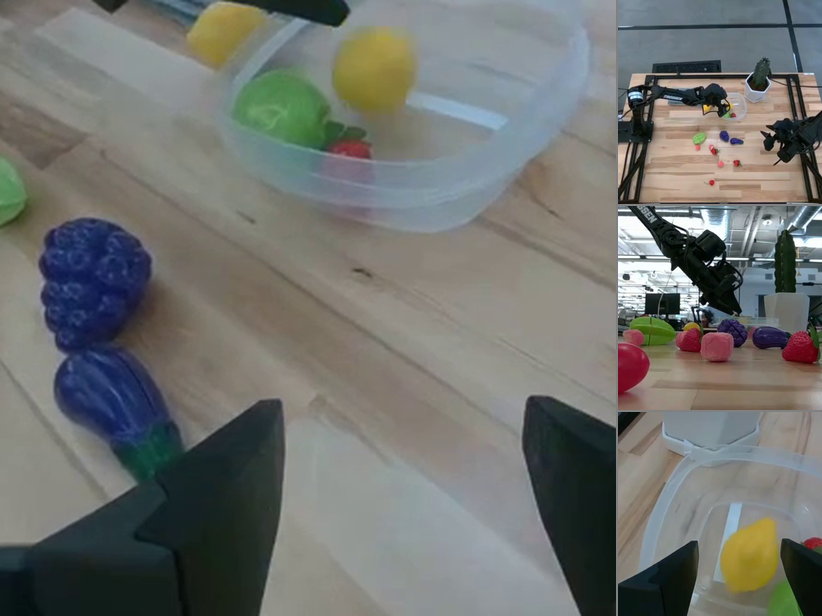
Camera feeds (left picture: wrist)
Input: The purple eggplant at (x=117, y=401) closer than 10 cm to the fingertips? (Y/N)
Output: N
